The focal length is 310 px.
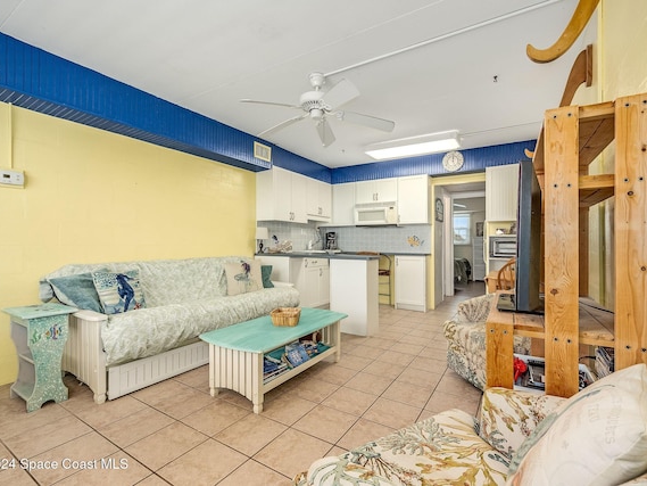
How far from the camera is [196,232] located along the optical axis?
4.12m

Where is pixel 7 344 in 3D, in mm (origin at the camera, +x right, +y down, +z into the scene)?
(-2609, 839, 2678)

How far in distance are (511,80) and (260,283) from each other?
11.6ft

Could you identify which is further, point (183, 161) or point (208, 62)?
point (183, 161)

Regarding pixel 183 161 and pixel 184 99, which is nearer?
pixel 184 99

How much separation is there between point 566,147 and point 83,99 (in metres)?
3.52

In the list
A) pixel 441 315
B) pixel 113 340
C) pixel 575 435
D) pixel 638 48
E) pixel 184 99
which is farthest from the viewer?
pixel 441 315

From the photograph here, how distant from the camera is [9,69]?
240 centimetres

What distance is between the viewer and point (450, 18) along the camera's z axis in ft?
6.81

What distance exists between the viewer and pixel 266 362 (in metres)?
2.54

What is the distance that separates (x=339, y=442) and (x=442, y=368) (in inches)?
56.6

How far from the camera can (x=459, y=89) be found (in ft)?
9.93

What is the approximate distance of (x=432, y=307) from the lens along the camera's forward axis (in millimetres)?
5327

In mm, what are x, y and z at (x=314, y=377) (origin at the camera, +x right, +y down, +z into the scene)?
(-74, 1176, 2702)

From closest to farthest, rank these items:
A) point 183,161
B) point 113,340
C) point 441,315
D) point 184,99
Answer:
point 113,340 → point 184,99 → point 183,161 → point 441,315

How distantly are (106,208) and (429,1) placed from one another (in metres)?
3.40

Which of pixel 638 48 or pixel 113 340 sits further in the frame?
pixel 113 340

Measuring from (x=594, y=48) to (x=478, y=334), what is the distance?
2099 mm

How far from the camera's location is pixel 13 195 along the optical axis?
268cm

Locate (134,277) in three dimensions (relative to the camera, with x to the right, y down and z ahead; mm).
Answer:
(-1779, 324, 3005)

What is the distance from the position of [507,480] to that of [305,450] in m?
1.24

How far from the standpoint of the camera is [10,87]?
2.41 m

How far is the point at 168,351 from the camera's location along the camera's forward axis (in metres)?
2.76
